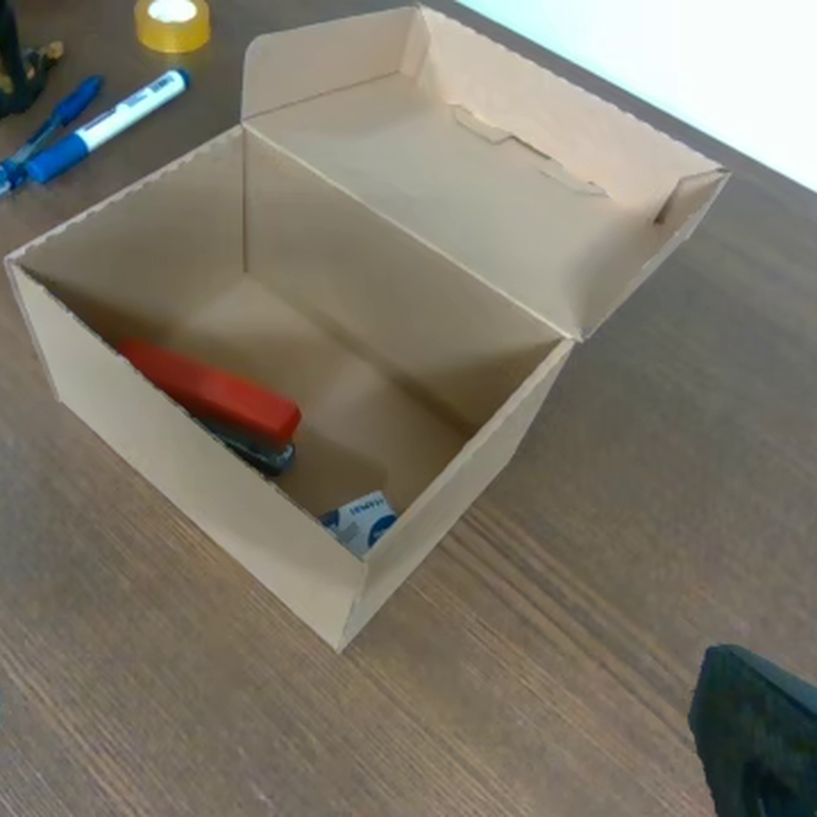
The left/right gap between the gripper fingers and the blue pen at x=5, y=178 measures 212 mm left.
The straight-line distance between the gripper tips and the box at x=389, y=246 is 268 mm.
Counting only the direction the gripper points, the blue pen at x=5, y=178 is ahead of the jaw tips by 394 mm.
